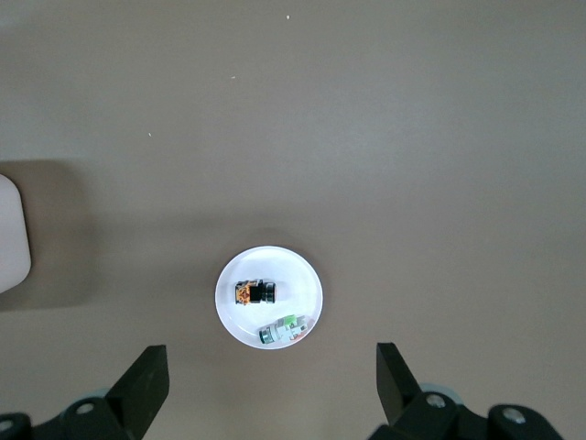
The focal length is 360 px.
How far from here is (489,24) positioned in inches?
22.21

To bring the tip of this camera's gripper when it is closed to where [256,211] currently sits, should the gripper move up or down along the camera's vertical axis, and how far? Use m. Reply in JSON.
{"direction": "up", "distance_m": 0.077}

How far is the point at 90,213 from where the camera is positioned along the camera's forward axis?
60.2 cm

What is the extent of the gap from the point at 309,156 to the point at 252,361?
1.246 feet

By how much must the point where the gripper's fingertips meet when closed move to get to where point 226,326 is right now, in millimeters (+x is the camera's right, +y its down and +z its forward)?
(-107, 122, 448)

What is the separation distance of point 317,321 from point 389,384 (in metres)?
0.50

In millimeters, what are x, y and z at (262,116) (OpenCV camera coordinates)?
(-54, -172, 582)

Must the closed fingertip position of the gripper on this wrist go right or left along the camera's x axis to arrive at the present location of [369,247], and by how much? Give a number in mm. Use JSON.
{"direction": "right", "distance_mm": 139}

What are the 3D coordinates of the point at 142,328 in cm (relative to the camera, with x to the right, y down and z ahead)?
(-27.3, 19.2, 63.1)

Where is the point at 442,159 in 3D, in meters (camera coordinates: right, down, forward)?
(0.248, -0.105, 0.593)

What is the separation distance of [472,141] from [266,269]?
0.41 m

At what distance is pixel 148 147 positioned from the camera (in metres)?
0.59

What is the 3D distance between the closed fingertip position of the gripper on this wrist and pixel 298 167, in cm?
45.6

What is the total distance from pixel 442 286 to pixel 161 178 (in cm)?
52.1

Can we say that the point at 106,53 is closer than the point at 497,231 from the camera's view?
Yes

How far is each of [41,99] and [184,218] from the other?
11.85 inches

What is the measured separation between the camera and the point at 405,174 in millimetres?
596

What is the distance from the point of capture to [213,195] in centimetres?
60.0

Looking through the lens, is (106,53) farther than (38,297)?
No

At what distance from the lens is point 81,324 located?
24.76 inches

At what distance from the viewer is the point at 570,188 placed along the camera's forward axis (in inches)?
23.64

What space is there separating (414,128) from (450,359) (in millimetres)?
419

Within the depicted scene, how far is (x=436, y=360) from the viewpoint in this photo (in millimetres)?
642

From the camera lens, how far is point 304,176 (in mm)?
596
